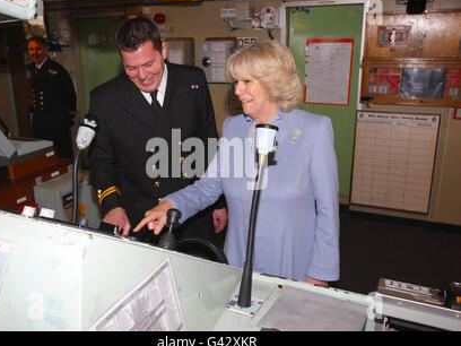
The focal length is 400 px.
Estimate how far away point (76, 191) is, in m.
1.516
